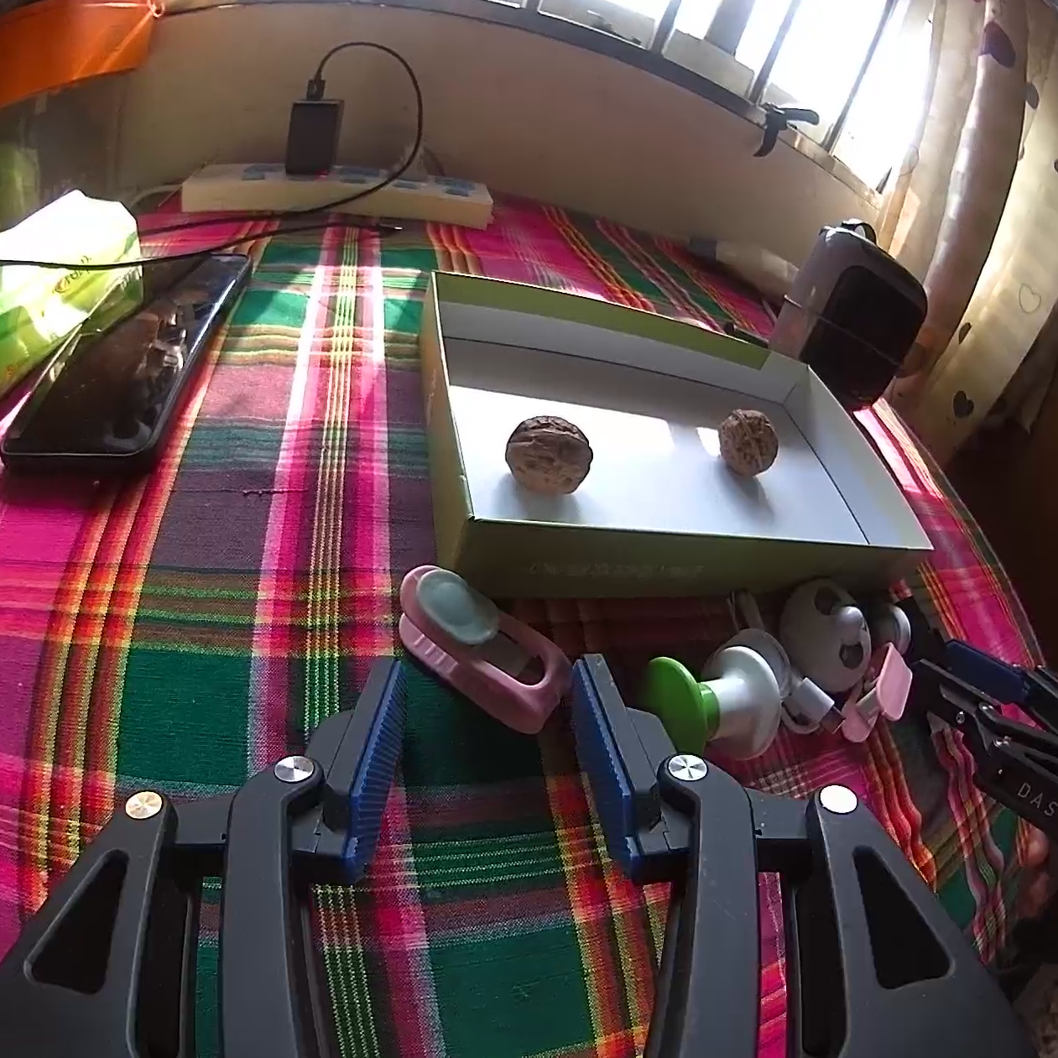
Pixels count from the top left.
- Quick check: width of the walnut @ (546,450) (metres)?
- About 0.029 meters.
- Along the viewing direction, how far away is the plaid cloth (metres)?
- About 0.106 meters.
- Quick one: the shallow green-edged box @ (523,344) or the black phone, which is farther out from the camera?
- The shallow green-edged box.
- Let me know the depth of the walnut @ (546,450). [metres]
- About 0.170 meters.
